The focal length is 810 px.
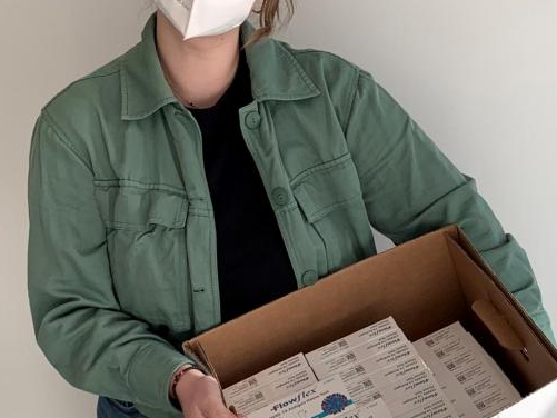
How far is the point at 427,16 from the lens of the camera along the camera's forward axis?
4.55 ft

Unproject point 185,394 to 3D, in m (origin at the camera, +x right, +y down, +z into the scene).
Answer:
(-0.12, 0.23, 1.01)

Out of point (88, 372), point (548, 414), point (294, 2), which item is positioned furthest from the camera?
point (294, 2)

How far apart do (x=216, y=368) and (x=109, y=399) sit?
30 cm

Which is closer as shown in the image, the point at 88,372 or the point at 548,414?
the point at 548,414

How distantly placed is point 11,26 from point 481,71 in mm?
822

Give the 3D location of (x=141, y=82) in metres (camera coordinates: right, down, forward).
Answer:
(-0.20, -0.18, 1.18)

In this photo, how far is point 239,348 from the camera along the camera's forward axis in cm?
112

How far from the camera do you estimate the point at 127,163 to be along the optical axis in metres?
1.16

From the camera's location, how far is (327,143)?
3.92 ft

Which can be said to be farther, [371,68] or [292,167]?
[371,68]

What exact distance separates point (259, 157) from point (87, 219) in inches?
10.5

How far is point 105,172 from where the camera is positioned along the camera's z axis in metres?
1.17

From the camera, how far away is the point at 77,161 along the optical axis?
1156 mm

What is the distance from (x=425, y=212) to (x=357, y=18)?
14.9 inches

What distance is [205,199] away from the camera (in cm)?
116

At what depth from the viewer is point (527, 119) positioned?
1430 mm

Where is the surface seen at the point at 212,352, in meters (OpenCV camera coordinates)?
(-0.09, 0.20, 1.10)

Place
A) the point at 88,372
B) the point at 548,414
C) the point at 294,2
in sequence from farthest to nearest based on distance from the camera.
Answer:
1. the point at 294,2
2. the point at 88,372
3. the point at 548,414

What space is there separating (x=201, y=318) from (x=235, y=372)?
0.09 meters

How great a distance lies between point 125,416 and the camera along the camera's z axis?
127 centimetres

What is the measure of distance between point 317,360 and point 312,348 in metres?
0.07

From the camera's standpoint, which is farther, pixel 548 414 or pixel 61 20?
pixel 61 20
